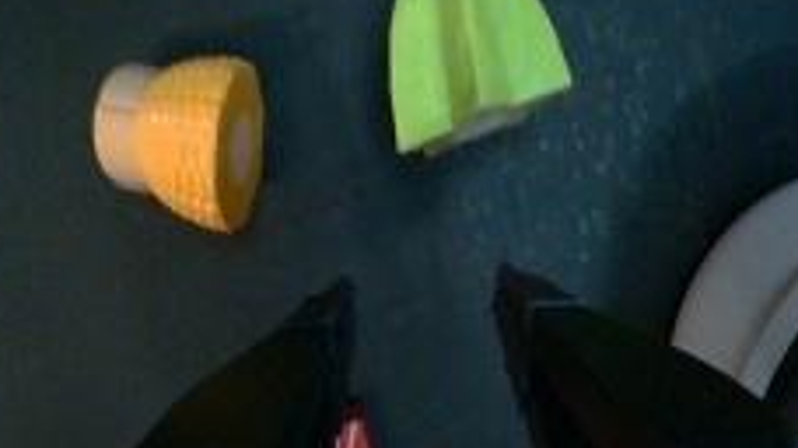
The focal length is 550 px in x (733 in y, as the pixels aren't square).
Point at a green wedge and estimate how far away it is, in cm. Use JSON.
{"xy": [474, 43], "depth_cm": 14.2}
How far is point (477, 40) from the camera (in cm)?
14.3
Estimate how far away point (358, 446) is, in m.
0.200
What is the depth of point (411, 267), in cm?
19.5
